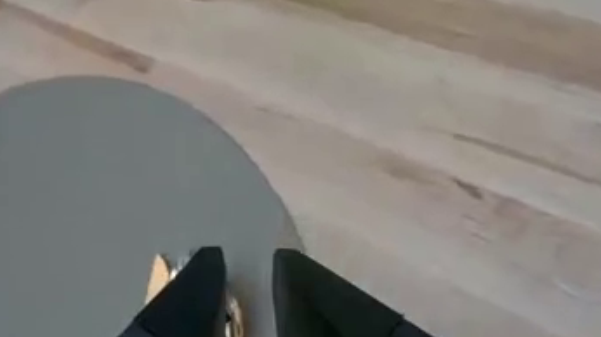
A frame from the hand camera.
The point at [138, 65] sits 34.0 centimetres from the camera.
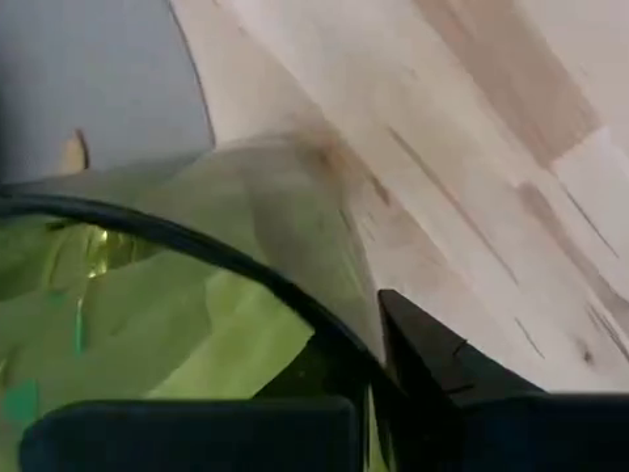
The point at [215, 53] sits 19.2 centimetres from the camera.
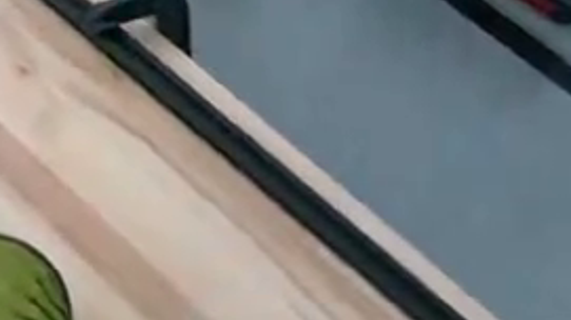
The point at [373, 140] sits 152.0 centimetres from the camera.
